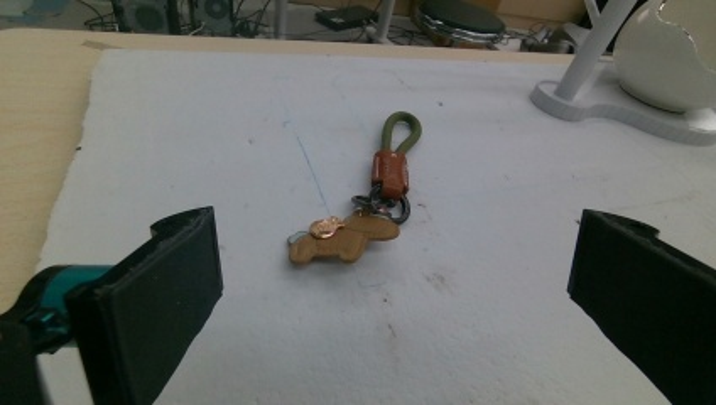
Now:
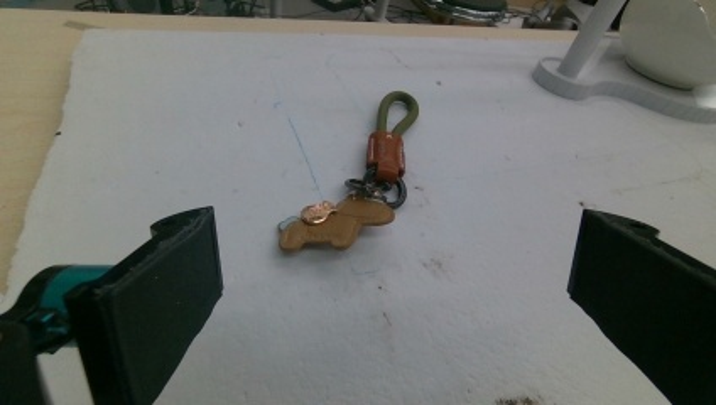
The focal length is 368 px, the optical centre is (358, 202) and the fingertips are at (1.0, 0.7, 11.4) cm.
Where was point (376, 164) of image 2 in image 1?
[381, 181]
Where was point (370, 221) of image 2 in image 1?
[376, 237]
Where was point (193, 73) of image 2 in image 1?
[205, 92]
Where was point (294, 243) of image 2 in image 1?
[303, 257]
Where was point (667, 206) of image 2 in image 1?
[662, 225]
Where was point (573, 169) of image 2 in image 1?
[570, 189]
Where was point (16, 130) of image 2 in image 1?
[37, 145]
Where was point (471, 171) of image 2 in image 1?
[472, 189]
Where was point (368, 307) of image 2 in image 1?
[374, 319]
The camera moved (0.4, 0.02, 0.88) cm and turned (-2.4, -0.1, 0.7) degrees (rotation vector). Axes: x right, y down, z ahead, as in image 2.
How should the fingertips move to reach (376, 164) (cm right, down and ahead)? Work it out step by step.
Match in image 1: (381, 181)
Lens distortion: small
Without the rotation = (381, 181) rotated by (2.4, 0.1, -0.7) degrees = (381, 165)
Disparity in x = 381 - 376 = 5 px, too small to triangulate
Depth ~ 21.5 cm
Right of the camera = (x - centre x) * depth / focal length = (376 - 358) * 21.5 / 368 = 1.1 cm
Down from the camera = (y - centre y) * depth / focal length = (164 - 202) * 21.5 / 368 = -2.2 cm
From the fingertips = (right, down, depth) - fingertips = (1.1, -2.2, 21.5) - (1.0, 0.7, 11.4) = (0.1, -2.9, 10.1) cm
Between the fingers? no
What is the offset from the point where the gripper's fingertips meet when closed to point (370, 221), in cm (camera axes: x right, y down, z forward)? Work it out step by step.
Match in image 1: (376, 237)
Lens distortion: small
Without the rotation = (376, 237) rotated by (2.4, 0.1, -0.7) degrees = (377, 221)
Disparity in x = 377 - 370 = 7 px, too small to triangulate
Depth ~ 18.3 cm
Right of the camera = (x - centre x) * depth / focal length = (370 - 358) * 18.3 / 368 = 0.6 cm
Down from the camera = (y - centre y) * depth / focal length = (221 - 202) * 18.3 / 368 = 0.9 cm
From the fingertips = (right, down, depth) - fingertips = (0.6, 0.9, 18.3) - (1.0, 0.7, 11.4) = (-0.4, 0.2, 6.9) cm
Between the fingers? no
